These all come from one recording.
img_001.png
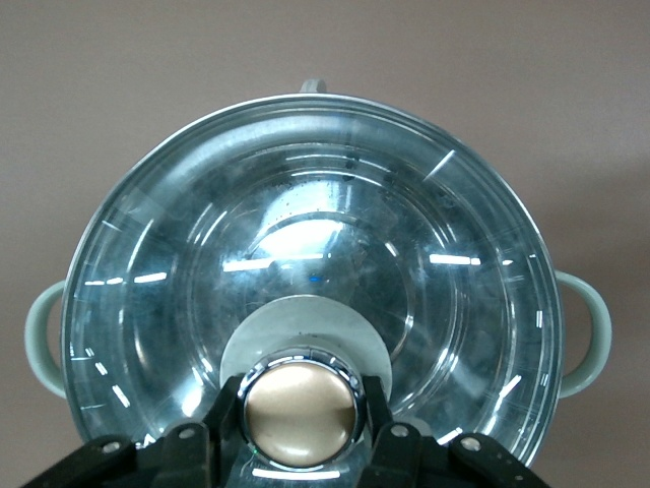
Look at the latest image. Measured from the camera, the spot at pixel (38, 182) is 13 inches away.
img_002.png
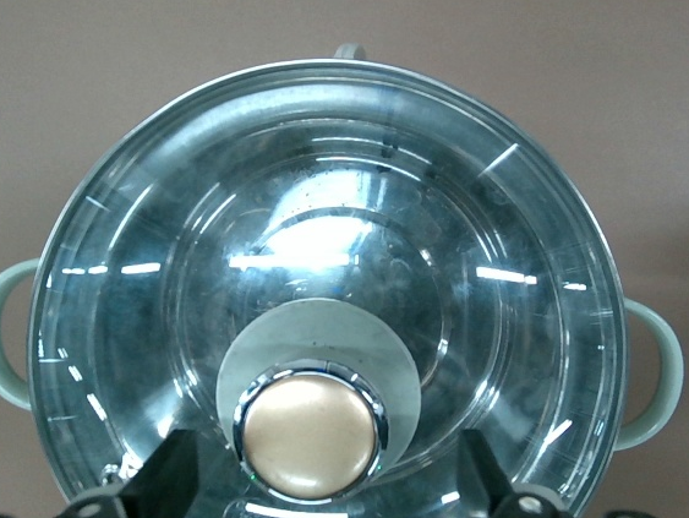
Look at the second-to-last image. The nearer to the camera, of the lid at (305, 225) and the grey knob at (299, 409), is the grey knob.
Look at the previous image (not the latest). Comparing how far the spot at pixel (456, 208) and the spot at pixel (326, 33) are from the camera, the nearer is the spot at pixel (456, 208).
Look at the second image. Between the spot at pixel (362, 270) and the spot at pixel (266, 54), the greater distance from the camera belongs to the spot at pixel (266, 54).
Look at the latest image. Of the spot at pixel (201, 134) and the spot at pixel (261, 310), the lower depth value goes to the spot at pixel (201, 134).
